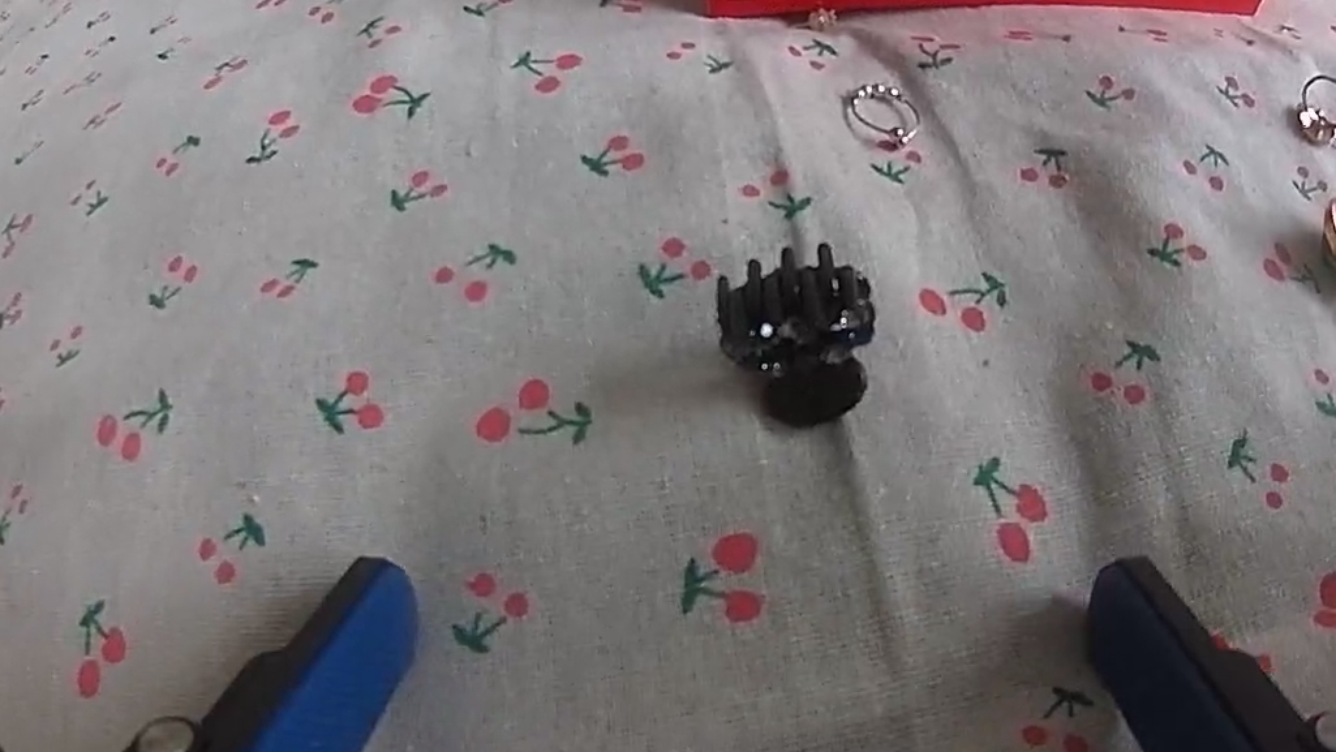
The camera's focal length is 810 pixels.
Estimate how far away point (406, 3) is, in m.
0.185
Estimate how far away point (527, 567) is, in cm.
11.0
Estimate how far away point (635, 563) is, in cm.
11.0
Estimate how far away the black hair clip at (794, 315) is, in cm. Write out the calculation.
Physical size ≈ 2.7 cm
Opposite edges: (783, 250), (814, 424)
Size in pixels = sqrt((814 - 783)^2 + (424 - 250)^2) = 177 px
Distance from the camera = focal length * physical size / size in pixels = 810 * 2.7 / 177 = 12.4 cm
